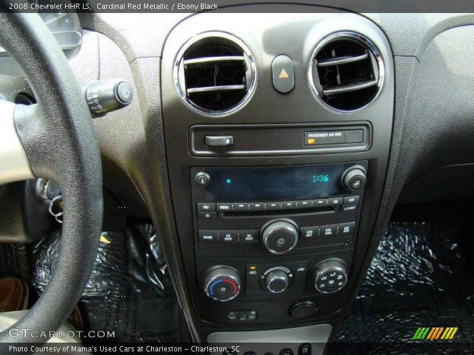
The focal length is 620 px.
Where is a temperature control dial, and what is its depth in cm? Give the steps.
Position in the image: (222, 283)
Endpoints: (204, 284), (240, 282)
Size in pixels = √((240 − 204)² + (284 − 282)²) = 36 px
Physical size ≈ 4.8 cm
Distance = focal length × physical size ÷ size in pixels = 620 × 4.8 ÷ 36 = 82.7 cm
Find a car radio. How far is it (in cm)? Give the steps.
Position in the image: (275, 207)
Endpoints: (195, 215), (361, 200)
Size in pixels = √((361 − 195)² + (215 − 200)²) = 167 px
Physical size ≈ 20.7 cm
Distance = focal length × physical size ÷ size in pixels = 620 × 20.7 ÷ 167 = 76.9 cm
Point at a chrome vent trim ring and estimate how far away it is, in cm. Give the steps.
Position in the image: (204, 60)
Endpoints: (173, 71), (256, 73)
Size in pixels = √((256 − 173)² + (73 − 71)²) = 83 px
Physical size ≈ 9.6 cm
Distance = focal length × physical size ÷ size in pixels = 620 × 9.6 ÷ 83 = 71.7 cm
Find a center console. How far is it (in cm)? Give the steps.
Position in the image: (275, 161)
Endpoints: (263, 329), (282, 5)
Size in pixels = √((282 − 263)² + (329 − 5)²) = 325 px
Physical size ≈ 39.3 cm
Distance = focal length × physical size ÷ size in pixels = 620 × 39.3 ÷ 325 = 75.0 cm
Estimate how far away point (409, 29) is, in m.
0.755
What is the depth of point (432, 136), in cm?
81.1
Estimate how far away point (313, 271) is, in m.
0.840
